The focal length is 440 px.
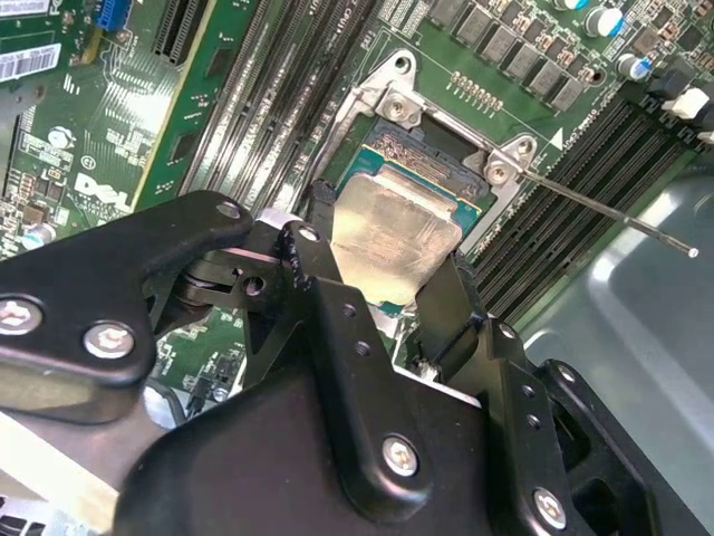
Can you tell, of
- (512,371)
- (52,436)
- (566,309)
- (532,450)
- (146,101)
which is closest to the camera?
(52,436)

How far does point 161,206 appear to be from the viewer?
0.307ft

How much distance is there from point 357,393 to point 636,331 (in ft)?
0.483

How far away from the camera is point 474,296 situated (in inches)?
5.21

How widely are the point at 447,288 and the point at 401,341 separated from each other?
79 mm

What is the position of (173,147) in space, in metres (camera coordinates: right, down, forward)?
(-0.057, -0.037, 0.139)

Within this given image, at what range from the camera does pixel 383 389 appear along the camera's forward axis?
0.071 meters

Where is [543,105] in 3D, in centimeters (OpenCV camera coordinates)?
(6.8, -5.8, 15.8)

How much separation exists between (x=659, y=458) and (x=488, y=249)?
94mm

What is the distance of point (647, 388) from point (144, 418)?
0.534 feet

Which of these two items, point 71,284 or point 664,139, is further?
point 664,139

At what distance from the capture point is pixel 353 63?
0.148m

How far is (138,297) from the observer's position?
6.9 centimetres

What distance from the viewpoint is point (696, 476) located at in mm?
130

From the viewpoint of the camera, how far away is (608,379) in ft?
0.552

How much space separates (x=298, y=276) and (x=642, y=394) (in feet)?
0.441

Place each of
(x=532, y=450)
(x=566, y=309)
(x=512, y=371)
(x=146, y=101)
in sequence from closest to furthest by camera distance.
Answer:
(x=532, y=450)
(x=512, y=371)
(x=146, y=101)
(x=566, y=309)

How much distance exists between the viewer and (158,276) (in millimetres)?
81

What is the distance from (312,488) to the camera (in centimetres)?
5.8

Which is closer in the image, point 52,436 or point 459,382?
point 52,436

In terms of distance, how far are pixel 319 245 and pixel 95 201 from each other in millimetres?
112

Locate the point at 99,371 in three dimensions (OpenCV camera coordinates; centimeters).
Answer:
(-3.3, 1.3, 5.6)

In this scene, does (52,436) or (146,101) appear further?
(146,101)
